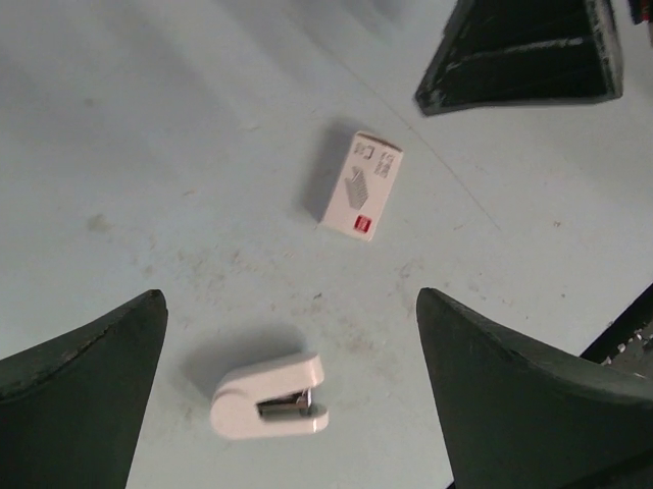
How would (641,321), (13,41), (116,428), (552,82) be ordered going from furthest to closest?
1. (641,321)
2. (13,41)
3. (552,82)
4. (116,428)

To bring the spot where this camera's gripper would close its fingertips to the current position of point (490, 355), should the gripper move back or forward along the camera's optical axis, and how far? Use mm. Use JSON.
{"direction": "back", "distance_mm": 54}

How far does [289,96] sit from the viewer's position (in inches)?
10.18

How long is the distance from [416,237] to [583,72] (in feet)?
0.44

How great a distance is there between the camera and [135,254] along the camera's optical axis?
0.825ft

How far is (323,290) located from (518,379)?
185 millimetres

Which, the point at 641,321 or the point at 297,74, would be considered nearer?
the point at 297,74

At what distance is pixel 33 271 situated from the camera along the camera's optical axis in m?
0.24

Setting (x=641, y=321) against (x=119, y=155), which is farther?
(x=641, y=321)

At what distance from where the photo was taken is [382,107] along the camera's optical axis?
0.27 metres

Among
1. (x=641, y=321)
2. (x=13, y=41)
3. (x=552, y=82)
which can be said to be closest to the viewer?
(x=552, y=82)

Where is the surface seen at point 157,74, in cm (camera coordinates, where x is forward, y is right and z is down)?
(24.9, -9.9, -9.9)

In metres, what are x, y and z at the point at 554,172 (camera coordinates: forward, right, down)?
(0.279, 0.140, -0.044)

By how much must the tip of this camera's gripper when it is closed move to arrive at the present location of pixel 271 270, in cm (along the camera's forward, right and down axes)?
(11.2, -2.1, -0.2)

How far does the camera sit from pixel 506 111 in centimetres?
27.4

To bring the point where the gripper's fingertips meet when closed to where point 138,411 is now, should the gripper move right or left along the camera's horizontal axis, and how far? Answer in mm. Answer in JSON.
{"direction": "left", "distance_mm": 40}

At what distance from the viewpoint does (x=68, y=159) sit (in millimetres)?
245

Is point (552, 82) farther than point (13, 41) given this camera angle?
No

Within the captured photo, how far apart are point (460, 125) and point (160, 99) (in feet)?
0.59

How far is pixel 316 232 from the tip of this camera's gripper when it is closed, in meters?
0.12

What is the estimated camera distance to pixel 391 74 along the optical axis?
265 mm

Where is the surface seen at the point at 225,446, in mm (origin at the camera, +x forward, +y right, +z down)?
(262, -61, 123)

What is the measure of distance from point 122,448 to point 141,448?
0.577 feet

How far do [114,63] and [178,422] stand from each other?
21.6 centimetres

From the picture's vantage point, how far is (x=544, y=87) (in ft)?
0.54

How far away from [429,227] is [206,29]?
177mm

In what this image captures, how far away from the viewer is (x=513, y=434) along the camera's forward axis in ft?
0.28
